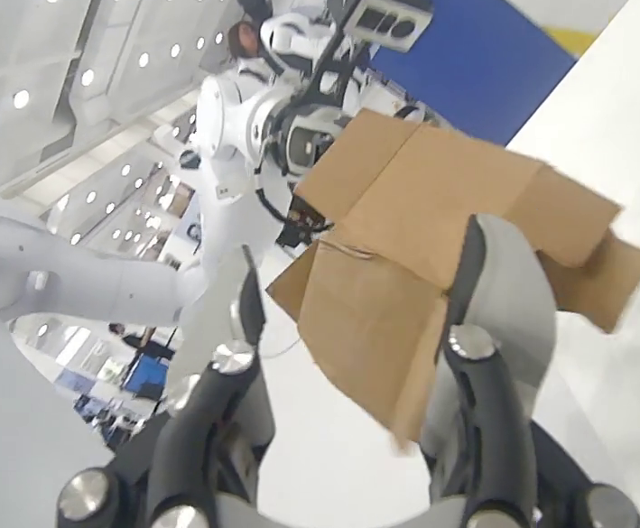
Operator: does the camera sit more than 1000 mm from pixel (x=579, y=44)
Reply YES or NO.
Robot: YES
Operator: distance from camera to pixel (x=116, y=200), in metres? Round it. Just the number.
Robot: 6.34
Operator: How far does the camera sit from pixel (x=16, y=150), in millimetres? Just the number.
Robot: 5364
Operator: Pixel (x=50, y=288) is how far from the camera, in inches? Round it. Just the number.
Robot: 19
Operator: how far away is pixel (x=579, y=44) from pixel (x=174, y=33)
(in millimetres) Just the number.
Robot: 6518
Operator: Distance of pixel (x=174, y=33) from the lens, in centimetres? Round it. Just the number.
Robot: 671
